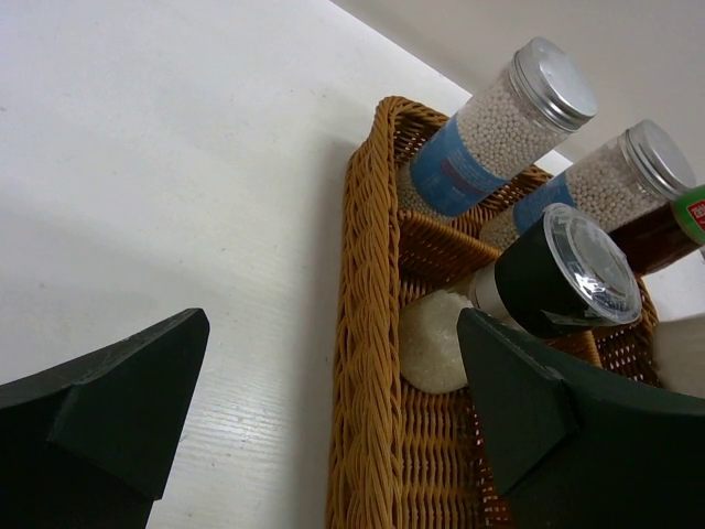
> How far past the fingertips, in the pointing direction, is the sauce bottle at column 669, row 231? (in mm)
about 138mm
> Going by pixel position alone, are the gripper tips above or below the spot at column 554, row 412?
above
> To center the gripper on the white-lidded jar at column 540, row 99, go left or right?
right
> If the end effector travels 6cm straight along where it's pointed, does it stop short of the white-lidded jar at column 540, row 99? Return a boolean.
true
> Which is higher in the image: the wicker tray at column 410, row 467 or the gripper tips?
the gripper tips
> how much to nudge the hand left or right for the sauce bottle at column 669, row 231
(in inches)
right: 9.6in
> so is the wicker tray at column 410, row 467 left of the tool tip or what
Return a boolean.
false
